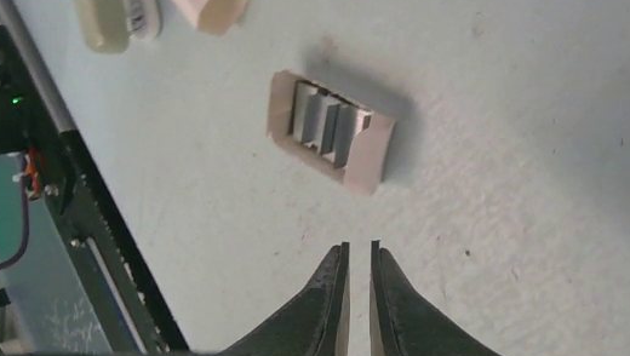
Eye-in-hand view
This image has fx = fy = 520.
(1) At what distance from the camera does the spot at (171,314) appear? Reply in plain English.
Solution: 42.5 centimeters from the camera.
(2) Check whether the distance from the camera to the spot at (45,271) is below 100 centimeters. Write 1 for yes and 0 for no.
Solution: 1
(3) What depth would a depth sensor at the camera report for the spot at (201,16)? Reply in plain English.
Solution: I'd say 24.6 centimeters.
(4) how far away is the spot at (600,352) from the camera in this shot
Reply in plain English.
Solution: Estimated at 15.5 centimeters.
